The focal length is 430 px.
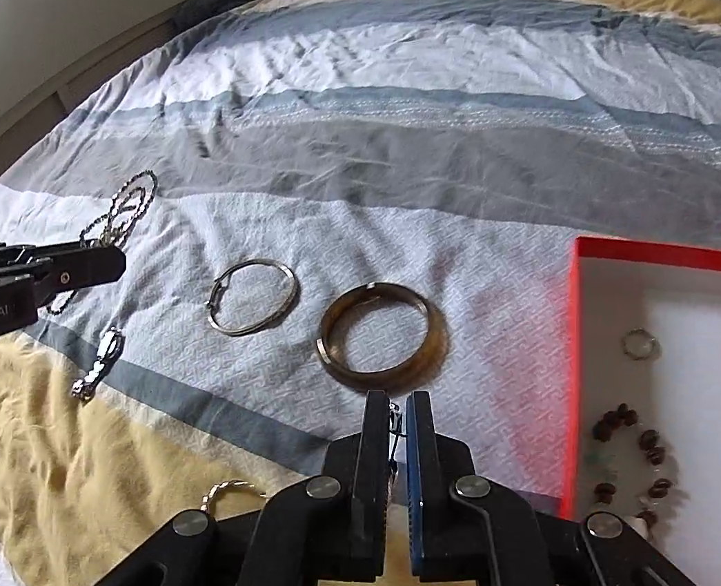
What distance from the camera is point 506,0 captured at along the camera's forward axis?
0.795 m

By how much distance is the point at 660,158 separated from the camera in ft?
1.037

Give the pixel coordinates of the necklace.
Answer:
(132, 201)

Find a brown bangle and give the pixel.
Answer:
[382, 339]

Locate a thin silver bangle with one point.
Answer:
[251, 297]

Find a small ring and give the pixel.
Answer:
(641, 342)

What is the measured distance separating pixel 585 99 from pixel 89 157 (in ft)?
2.439

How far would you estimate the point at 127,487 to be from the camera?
0.211 m

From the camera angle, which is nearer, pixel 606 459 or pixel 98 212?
pixel 606 459

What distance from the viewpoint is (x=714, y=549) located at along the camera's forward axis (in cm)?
12.5

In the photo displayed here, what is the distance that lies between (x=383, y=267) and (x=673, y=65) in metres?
0.639

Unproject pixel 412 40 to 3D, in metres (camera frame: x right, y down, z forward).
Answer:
(0.082, -0.437, 0.639)

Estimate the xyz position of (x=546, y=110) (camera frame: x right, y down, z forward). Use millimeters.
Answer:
(200, -203, 405)

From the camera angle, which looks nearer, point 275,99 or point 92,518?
point 92,518

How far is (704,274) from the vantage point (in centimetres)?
20.0

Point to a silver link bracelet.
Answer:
[101,366]

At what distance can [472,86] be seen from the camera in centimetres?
47.4

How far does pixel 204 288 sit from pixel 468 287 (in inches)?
7.68

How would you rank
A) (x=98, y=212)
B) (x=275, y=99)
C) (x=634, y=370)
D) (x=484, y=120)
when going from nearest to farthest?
(x=634, y=370), (x=484, y=120), (x=98, y=212), (x=275, y=99)

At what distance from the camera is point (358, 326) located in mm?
265

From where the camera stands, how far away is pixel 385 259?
0.295 m

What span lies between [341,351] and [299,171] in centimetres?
20.2

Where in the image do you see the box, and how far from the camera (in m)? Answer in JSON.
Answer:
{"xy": [574, 377], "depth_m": 0.175}
